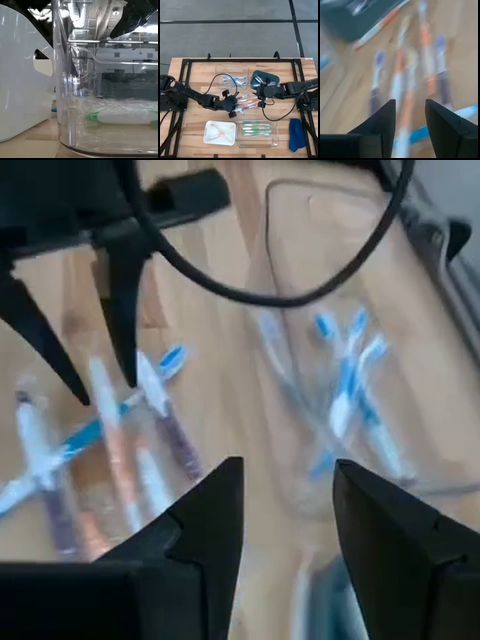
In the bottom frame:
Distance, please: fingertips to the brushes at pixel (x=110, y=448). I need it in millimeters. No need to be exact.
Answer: About 217 mm.
